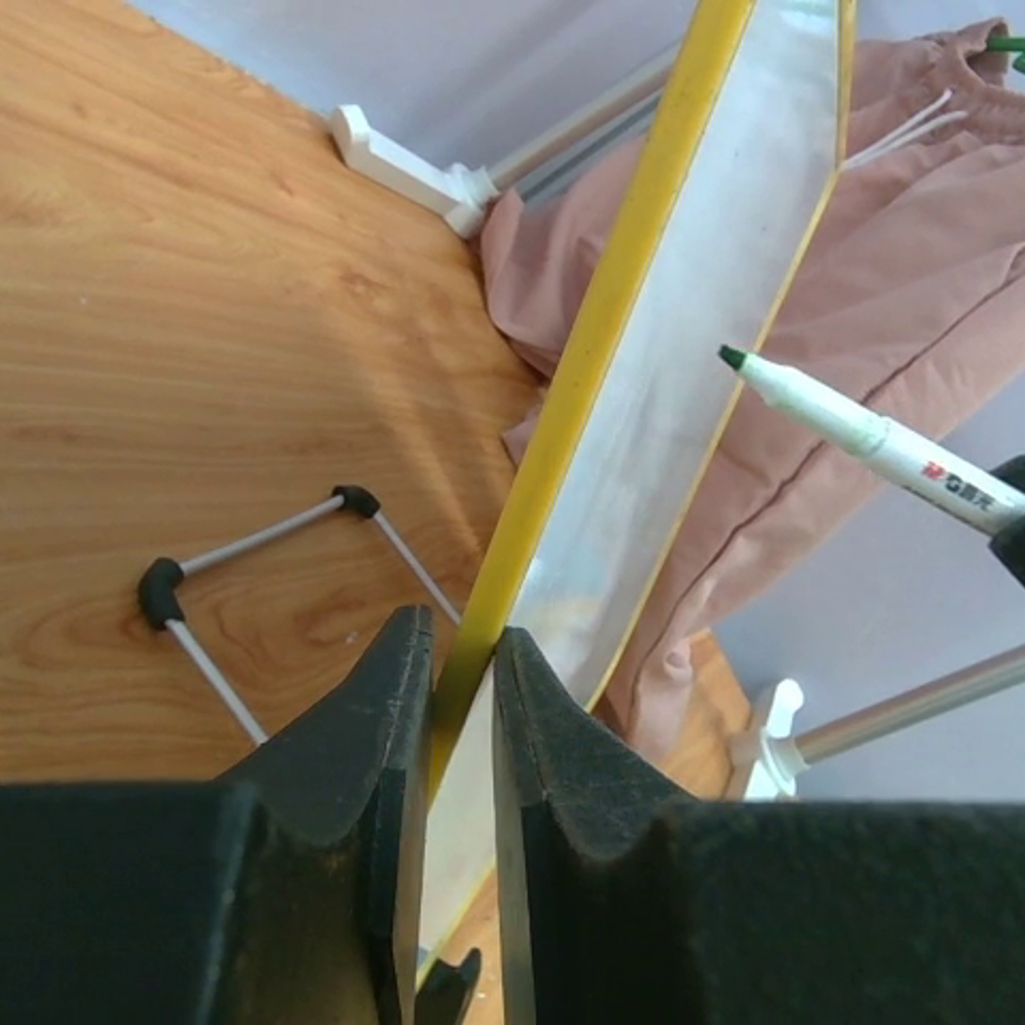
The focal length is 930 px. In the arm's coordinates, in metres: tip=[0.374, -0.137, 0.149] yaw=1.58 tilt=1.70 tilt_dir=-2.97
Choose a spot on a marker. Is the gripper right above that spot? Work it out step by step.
Marker: pixel (861, 432)
Going straight down, the gripper lands at: (462, 637)
Error right in the picture ≈ 0.032 m
Error up in the picture ≈ 0.035 m
Picture right, in the arm's axes = (cos(yaw), sin(yaw)) = (cos(1.58), sin(1.58)) = (-0.009, 1.000)
Picture up, in the arm's axes = (-sin(yaw), cos(yaw)) = (-1.000, -0.009)
Move = error right × picture right + error up × picture up = 0.032 × (-0.009, 1.000) + 0.035 × (-1.000, -0.009) = (-0.035, 0.032) m
Target = tip + move = (0.374, -0.137) + (-0.035, 0.032) = (0.339, -0.105) m
Length of the move = √((-0.035)² + 0.032²) = 0.047 m
Lined up (within 0.02 m)? 0.047 ≥ 0.02, so no
